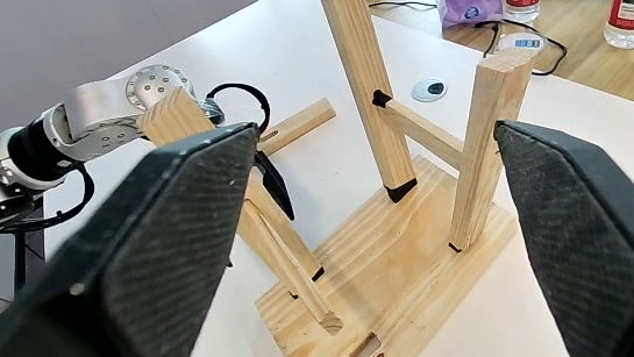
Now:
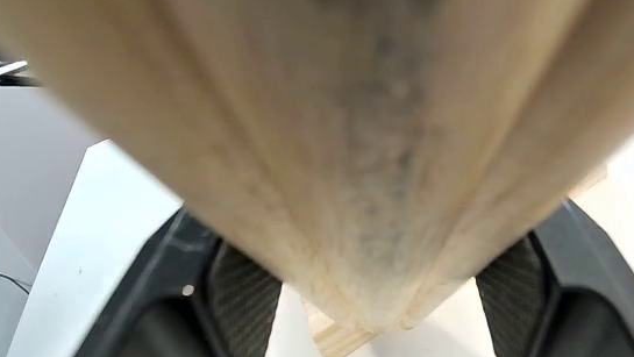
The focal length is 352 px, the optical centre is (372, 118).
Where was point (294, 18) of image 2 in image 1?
out of view
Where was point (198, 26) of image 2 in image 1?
out of view
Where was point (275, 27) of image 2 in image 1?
out of view
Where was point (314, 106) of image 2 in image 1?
out of view
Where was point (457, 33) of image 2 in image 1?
out of view
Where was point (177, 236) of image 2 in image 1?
on the gripper
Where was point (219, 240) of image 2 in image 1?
on the gripper
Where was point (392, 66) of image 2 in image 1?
out of view
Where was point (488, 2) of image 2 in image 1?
out of view
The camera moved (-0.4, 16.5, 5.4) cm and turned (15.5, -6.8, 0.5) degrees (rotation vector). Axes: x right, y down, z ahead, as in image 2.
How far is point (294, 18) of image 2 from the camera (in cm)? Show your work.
Match in image 1: out of view, so can't triangulate
Depth ≈ 3.8 cm
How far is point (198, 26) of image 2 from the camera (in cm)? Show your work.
Match in image 1: out of view, so can't triangulate
Depth ≈ 4.0 cm
